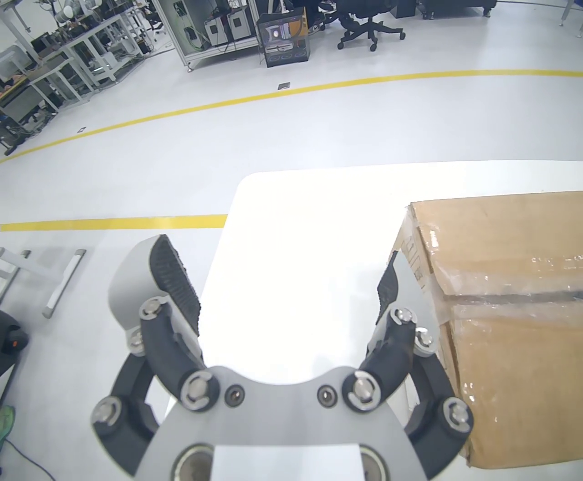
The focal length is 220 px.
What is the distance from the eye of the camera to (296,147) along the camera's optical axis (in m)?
1.54

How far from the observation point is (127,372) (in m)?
0.07

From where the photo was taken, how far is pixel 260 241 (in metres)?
0.47

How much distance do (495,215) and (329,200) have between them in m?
0.30

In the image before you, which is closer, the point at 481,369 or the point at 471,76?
the point at 481,369

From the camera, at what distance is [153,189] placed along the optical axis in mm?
1633

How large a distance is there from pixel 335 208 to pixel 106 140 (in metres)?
2.91

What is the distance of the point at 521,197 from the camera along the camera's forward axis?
0.22 metres

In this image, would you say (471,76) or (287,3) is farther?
(287,3)

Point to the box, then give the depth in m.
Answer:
(514, 328), 0.165 m

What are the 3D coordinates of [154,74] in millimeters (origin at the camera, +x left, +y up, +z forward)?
(1905, 2474, 3023)

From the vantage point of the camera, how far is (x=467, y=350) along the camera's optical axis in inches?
6.50

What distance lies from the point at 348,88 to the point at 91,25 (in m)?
4.28

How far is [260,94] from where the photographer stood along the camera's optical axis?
6.679 ft

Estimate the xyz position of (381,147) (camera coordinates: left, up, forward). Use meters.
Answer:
(-0.630, 0.612, 1.380)

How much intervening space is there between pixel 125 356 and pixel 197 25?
3.46 m

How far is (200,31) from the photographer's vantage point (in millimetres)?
2452

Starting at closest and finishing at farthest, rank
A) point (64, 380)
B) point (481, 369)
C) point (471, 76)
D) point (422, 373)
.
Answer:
point (422, 373) → point (481, 369) → point (64, 380) → point (471, 76)
